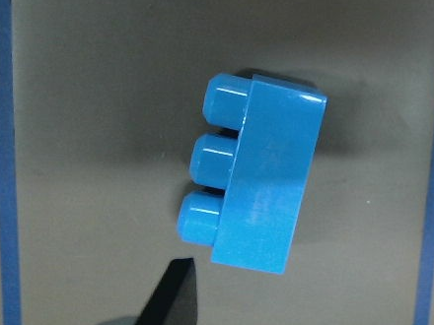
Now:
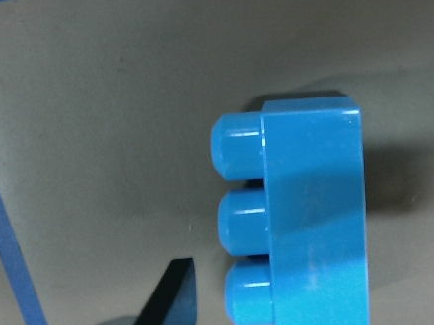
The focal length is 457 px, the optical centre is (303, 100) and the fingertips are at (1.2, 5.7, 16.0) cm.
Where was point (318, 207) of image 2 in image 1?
[274, 163]
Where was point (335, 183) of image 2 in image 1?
[293, 148]
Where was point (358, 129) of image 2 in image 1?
[321, 114]
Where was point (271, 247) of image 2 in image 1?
[229, 185]
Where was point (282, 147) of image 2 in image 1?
[260, 110]
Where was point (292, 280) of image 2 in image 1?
[238, 213]
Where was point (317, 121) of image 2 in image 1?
[292, 98]
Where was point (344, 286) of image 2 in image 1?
[276, 227]
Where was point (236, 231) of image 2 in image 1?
[204, 164]
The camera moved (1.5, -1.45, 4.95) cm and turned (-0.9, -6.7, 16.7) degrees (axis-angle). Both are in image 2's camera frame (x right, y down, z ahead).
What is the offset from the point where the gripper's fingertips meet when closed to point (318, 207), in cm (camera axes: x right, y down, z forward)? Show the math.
Same point in image 1: (274, 163)
Lens distortion: small
Corrected for the turn = (274, 163) rotated by (0.9, 6.7, -16.7) degrees = (345, 154)
Disparity in y = 154 - 207 = -53 px
Pixels from centre = 154 - 100 = 54 px
Depth = (focal length * move down - pixels from centre * move ahead) / disparity = (457 * (-1.45) - 54 * 4.95) / (-53) = (-662.65 - 267.3) / (-53) = -929.95 / (-53) = 17.5 cm
Right of the camera = (x - centre x) * depth / focal length = (318 - 303) * 17.5 / 457 = 0.6 cm
Down from the camera = (y - centre y) * depth / focal length = (207 - 100) * 17.5 / 457 = 4.1 cm
Offset = (right, down, depth) - fingertips = (0.6, 4.1, 17.5) - (1.2, 5.7, 16.0) = (-0.6, -1.6, 1.5) cm
Between the fingers? no
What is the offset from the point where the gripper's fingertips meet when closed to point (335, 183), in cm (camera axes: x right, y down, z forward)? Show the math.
Same point in image 1: (293, 148)
Lens distortion: small
Corrected for the turn = (293, 148) rotated by (0.9, 6.7, -16.7) degrees = (359, 134)
Disparity in y = 134 - 183 = -49 px
Pixels from centre = 134 - 100 = 34 px
Depth = (focal length * move down - pixels from centre * move ahead) / disparity = (457 * (-1.45) - 34 * 4.95) / (-49) = (-662.65 - 168.3) / (-49) = -830.95 / (-49) = 17.0 cm
Right of the camera = (x - centre x) * depth / focal length = (335 - 303) * 17.0 / 457 = 1.2 cm
Down from the camera = (y - centre y) * depth / focal length = (183 - 100) * 17.0 / 457 = 3.1 cm
Offset = (right, down, depth) - fingertips = (1.2, 3.1, 17.0) - (1.2, 5.7, 16.0) = (0.0, -2.6, 1.0) cm
Between the fingers? no
